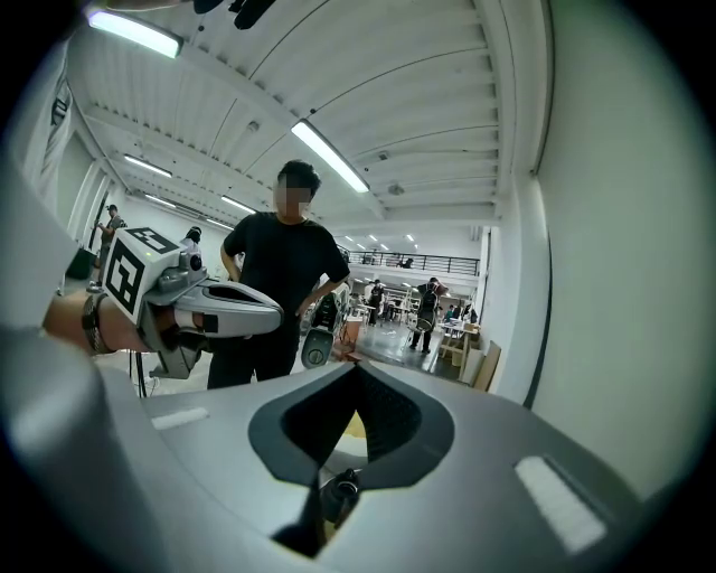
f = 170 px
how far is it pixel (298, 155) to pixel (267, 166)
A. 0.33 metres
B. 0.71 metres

B

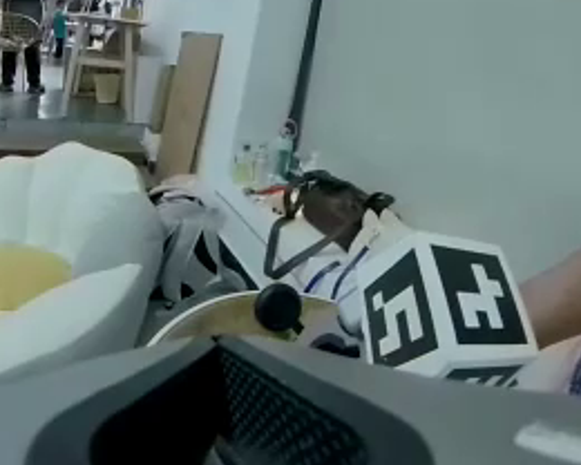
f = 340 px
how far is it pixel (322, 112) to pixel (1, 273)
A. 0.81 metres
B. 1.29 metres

B

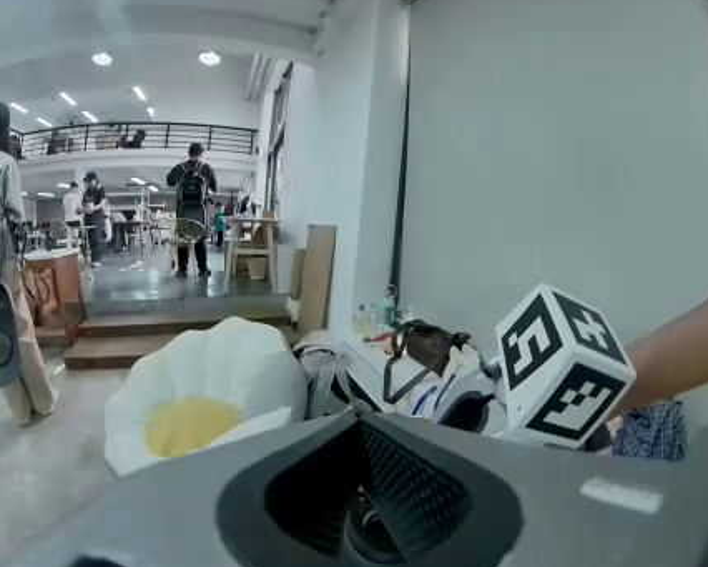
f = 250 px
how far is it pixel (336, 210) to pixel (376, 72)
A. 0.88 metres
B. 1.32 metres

A

